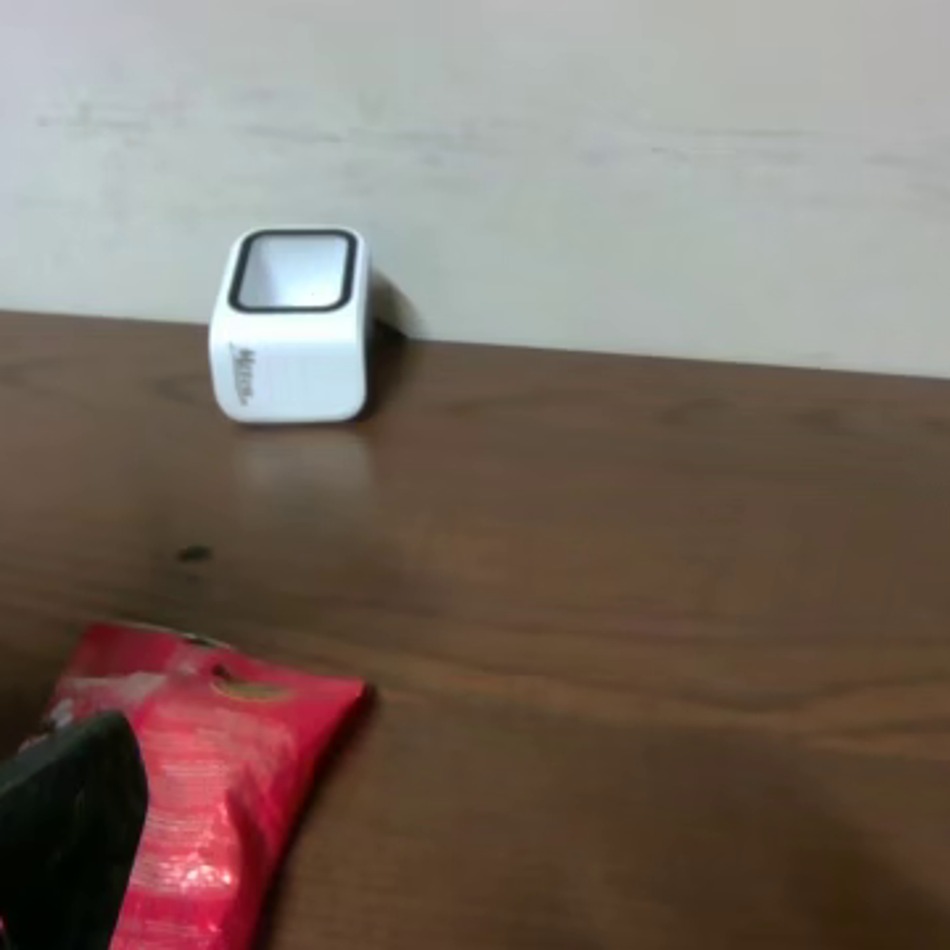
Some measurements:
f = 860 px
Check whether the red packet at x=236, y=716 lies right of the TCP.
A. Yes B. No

B

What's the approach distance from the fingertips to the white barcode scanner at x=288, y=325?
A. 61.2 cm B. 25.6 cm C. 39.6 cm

C

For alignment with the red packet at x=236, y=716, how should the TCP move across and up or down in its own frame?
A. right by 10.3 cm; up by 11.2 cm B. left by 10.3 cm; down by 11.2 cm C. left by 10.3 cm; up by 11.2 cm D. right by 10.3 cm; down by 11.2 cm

B

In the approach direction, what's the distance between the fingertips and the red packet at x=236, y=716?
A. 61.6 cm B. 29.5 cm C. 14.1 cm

C

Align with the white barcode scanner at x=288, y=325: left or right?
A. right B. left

B

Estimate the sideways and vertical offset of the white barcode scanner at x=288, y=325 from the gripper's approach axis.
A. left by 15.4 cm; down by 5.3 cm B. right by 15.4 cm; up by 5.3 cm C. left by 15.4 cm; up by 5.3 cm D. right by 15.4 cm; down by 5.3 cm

A

